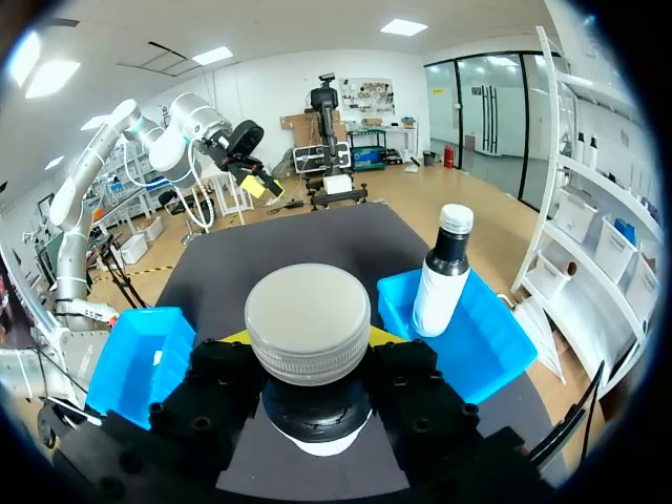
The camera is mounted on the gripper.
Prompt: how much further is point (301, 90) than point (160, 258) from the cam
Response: Along the optical axis, point (301, 90) is offset behind point (160, 258) by 1.34 m.

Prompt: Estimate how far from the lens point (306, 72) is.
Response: In this image, the depth of point (306, 72) is roughly 3.21 m.

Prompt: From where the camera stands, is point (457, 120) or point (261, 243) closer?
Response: Weighing point (457, 120) against point (261, 243) for camera distance, the nearer is point (261, 243).

